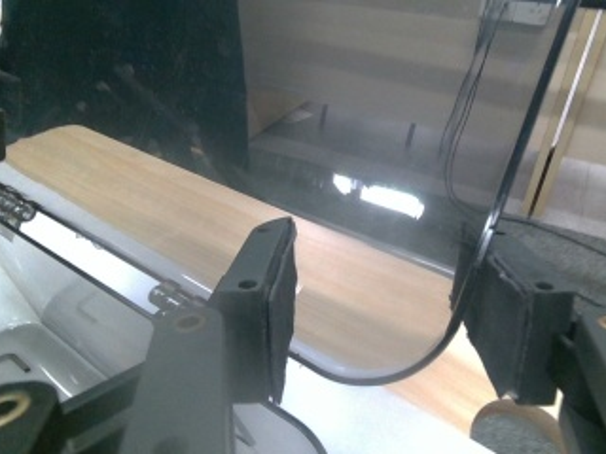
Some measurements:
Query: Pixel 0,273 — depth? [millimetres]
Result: 223 millimetres
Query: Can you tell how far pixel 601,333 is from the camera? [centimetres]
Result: 5.6 centimetres
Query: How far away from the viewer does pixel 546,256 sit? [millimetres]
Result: 1170 millimetres
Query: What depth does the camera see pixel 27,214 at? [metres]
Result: 0.164 metres
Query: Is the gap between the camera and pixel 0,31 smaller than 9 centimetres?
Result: Nope
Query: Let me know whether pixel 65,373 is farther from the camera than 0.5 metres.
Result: Nope
